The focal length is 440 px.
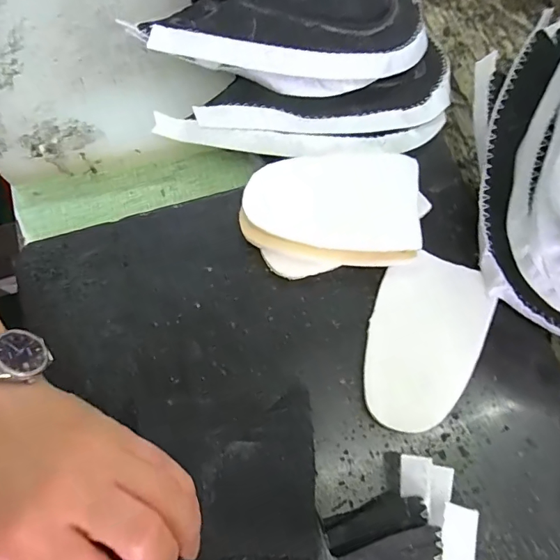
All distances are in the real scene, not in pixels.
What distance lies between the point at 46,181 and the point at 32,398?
7.37 inches

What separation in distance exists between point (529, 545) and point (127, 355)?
248mm

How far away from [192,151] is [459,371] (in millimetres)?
247

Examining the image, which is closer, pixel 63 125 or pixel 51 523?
pixel 51 523

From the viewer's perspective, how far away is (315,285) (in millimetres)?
281

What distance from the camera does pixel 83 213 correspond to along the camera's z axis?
1.078ft

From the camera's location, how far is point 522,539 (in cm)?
23.7

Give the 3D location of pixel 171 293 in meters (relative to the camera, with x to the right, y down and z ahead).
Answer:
(-0.069, 0.009, 0.280)

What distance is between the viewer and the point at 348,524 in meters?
0.232

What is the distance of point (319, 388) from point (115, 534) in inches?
5.07

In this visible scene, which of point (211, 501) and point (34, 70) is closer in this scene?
point (211, 501)

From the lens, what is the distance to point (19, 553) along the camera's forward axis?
165mm

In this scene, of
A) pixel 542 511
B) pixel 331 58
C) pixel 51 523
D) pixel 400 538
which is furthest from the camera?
pixel 331 58

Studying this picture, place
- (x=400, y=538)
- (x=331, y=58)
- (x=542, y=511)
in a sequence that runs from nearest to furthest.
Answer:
(x=400, y=538), (x=542, y=511), (x=331, y=58)

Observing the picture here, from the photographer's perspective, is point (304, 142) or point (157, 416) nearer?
point (157, 416)

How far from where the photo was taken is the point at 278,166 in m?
0.287

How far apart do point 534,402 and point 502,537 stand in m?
0.077

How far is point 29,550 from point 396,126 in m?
0.311

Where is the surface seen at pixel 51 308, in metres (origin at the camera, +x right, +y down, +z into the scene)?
(-0.141, 0.017, 0.270)

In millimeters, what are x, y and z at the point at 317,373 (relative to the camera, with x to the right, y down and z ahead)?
(23, 56, 263)

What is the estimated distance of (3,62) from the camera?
1.110ft

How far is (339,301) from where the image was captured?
278 mm

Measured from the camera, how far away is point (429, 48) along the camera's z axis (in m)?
0.340
